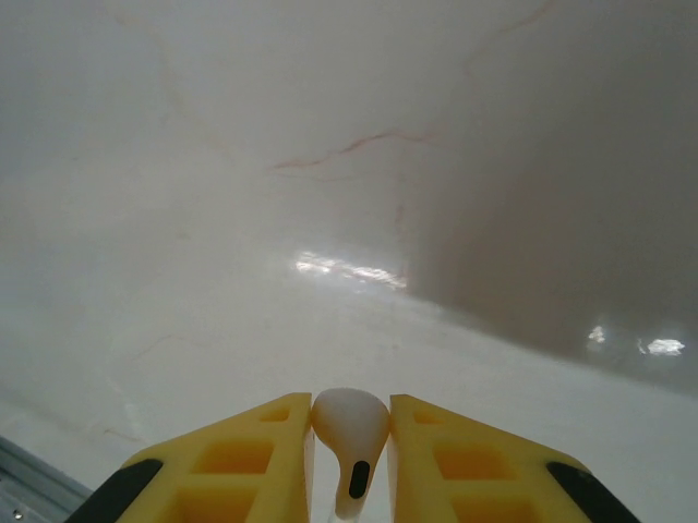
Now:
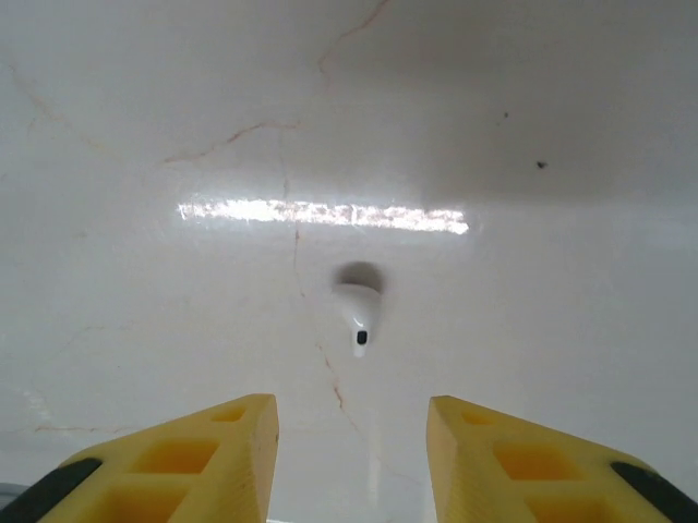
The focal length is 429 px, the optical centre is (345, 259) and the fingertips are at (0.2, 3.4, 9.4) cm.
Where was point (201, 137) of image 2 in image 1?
[319, 144]
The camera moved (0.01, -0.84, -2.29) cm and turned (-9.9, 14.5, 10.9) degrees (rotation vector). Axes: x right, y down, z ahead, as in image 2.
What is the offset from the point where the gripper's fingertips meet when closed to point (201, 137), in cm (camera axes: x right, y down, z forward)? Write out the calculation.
Same point in image 1: (319, 144)
Lens distortion: small
With the camera's turn undone = (319, 144) rotated by (9.9, -14.5, -10.9) degrees = (168, 70)
Shift in y = 70 - 137 = -67 px
Pixels from centre = 70 - 259 = -189 px
Depth = (focal length · move down - pixels from centre · move ahead) / shift = (429 · (-0.84) - (-189) · (-2.29)) / (-67) = (-360.36 - 432.81) / (-67) = -793.17 / (-67) = 11.8 cm
Right of the camera = (x - centre x) · depth / focal length = (201 - 345) · 11.8 / 429 = -4.0 cm
Down from the camera = (y - centre y) · depth / focal length = (137 - 259) · 11.8 / 429 = -3.4 cm
Offset = (right, down, depth) - fingertips = (-4.0, -3.4, 11.8) - (0.2, 3.4, 9.4) = (-4.2, -6.8, 2.4) cm
Between the fingers? no
